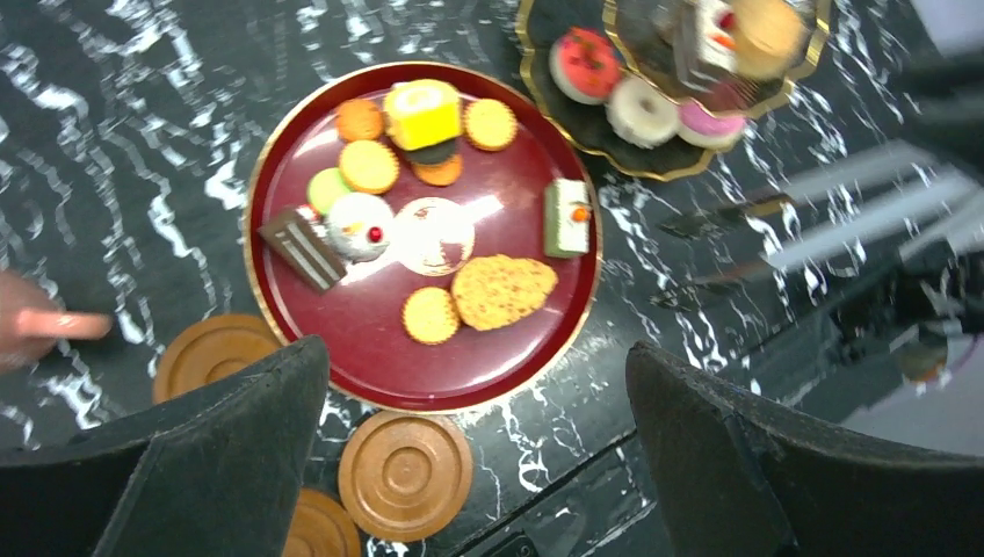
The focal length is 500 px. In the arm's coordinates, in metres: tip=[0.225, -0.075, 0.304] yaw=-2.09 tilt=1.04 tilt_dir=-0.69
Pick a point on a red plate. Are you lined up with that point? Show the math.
Red plate: pixel (407, 376)
Where the gripper would land, going straight down: (388, 349)
Error right in the image ≈ 0.017 m
Error up in the image ≈ -0.022 m
Image right, in the arm's axes = (cos(yaw), sin(yaw)) = (cos(-2.09), sin(-2.09)) = (-0.496, -0.868)
Image up, in the arm's axes = (-sin(yaw), cos(yaw)) = (0.868, -0.496)
Move = error right * image right + error up * image up = 0.017 * (-0.496, -0.868) + (-0.022) * (0.868, -0.496) = (-0.028, -0.004) m
Target = tip + move = (0.225, -0.075) + (-0.028, -0.004) = (0.197, -0.079) m
Distance to move = sqrt((-0.028)^2 + (-0.004)^2) = 0.028 m
Lined up (within 0.02 m)? 0.028 >= 0.02, so no
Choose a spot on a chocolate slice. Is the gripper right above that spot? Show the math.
Chocolate slice: pixel (288, 232)
Where the gripper would land, going straight down: (388, 349)
Error right in the image ≈ -0.079 m
Error up in the image ≈ 0.086 m
Image right, in the arm's axes = (cos(yaw), sin(yaw)) = (cos(-2.09), sin(-2.09)) = (-0.496, -0.868)
Image up, in the arm's axes = (-sin(yaw), cos(yaw)) = (0.868, -0.496)
Move = error right * image right + error up * image up = -0.079 * (-0.496, -0.868) + 0.086 * (0.868, -0.496) = (0.114, 0.026) m
Target = tip + move = (0.225, -0.075) + (0.114, 0.026) = (0.339, -0.049) m
Distance to move = sqrt(0.114^2 + 0.026^2) = 0.117 m
Lined up (within 0.02 m)? 0.117 >= 0.02, so no
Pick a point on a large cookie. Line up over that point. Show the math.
Large cookie: pixel (504, 284)
Where the gripper would land, going straight down: (388, 349)
Error right in the image ≈ 0.095 m
Error up in the image ≈ 0.055 m
Image right, in the arm's axes = (cos(yaw), sin(yaw)) = (cos(-2.09), sin(-2.09)) = (-0.496, -0.868)
Image up, in the arm's axes = (-sin(yaw), cos(yaw)) = (0.868, -0.496)
Move = error right * image right + error up * image up = 0.095 * (-0.496, -0.868) + 0.055 * (0.868, -0.496) = (0.001, -0.110) m
Target = tip + move = (0.225, -0.075) + (0.001, -0.110) = (0.226, -0.185) m
Distance to move = sqrt(0.001^2 + (-0.110)^2) = 0.110 m
Lined up before moving (within 0.02 m)? 0.110 >= 0.02, so no
